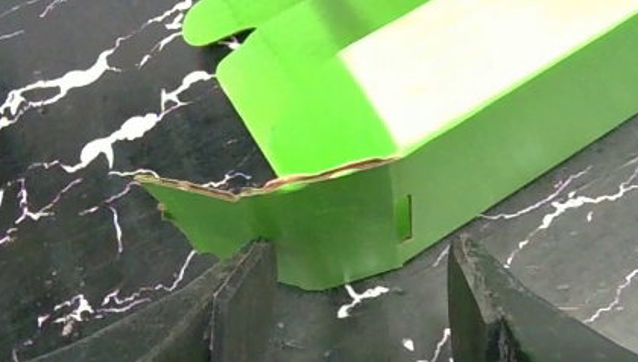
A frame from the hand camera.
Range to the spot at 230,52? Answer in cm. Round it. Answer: 24
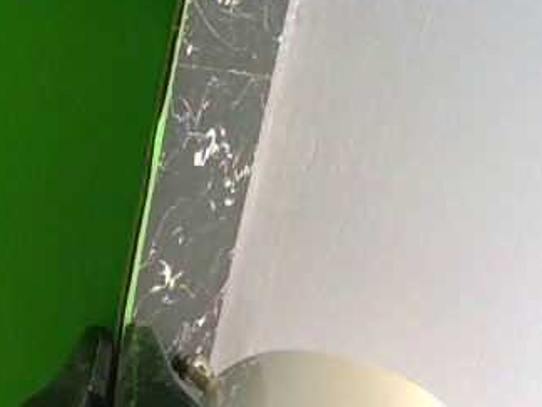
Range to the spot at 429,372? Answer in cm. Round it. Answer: 69
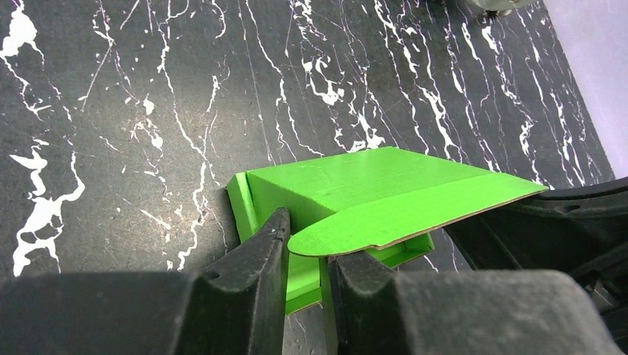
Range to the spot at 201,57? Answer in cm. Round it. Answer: 21
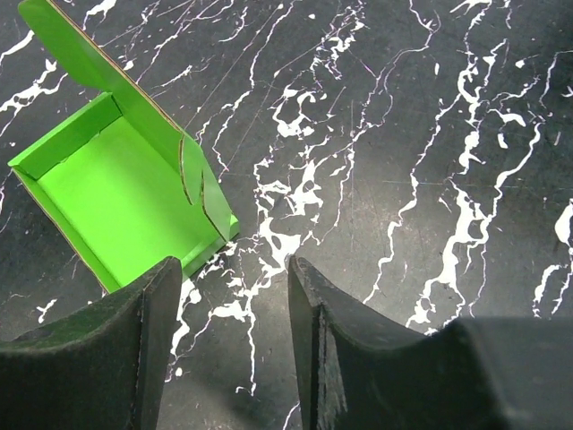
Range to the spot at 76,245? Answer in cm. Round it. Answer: 22
